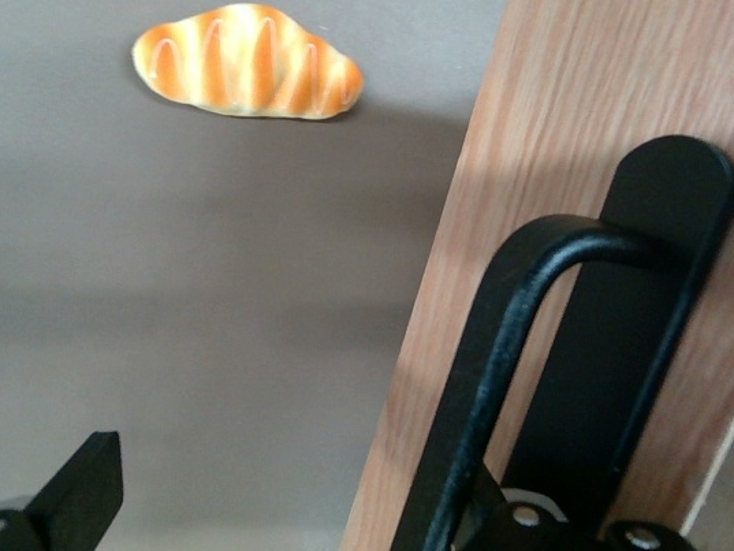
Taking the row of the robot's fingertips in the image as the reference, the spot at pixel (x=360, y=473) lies below it.
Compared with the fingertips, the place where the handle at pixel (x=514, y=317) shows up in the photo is higher.
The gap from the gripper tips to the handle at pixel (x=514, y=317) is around 8.8 cm.
